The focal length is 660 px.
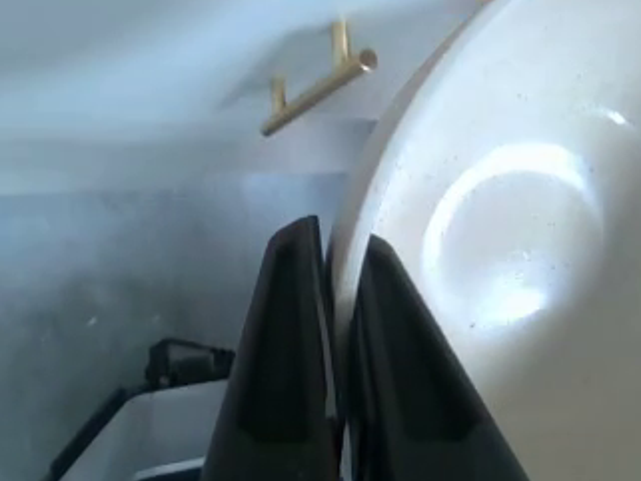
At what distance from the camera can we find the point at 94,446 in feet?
2.250

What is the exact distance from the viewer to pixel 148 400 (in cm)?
69.9

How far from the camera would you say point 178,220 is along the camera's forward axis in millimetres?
961

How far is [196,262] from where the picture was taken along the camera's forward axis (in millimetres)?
969

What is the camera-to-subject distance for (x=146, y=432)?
0.672 metres

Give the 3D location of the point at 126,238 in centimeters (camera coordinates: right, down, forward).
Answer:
(-28.2, -0.3, 92.3)

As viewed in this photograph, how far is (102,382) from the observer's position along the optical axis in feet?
2.976

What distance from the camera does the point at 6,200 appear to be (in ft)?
2.780

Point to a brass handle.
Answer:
(316, 84)

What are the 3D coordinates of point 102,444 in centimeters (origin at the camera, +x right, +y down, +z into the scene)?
(-23.8, 22.2, 68.0)

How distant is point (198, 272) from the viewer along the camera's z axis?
969mm
